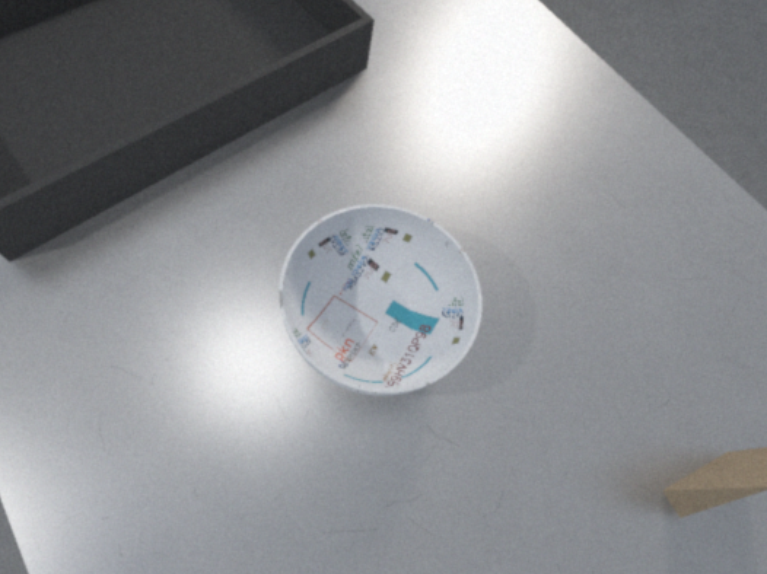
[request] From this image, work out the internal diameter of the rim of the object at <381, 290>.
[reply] 11.1 centimetres
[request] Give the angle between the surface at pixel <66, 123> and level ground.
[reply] 0 degrees
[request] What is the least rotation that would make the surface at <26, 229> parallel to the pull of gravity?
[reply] 0 degrees
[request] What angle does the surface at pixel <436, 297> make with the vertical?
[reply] 43 degrees
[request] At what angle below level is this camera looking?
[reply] 65 degrees
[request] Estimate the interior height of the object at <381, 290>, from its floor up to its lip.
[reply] 4.7 centimetres
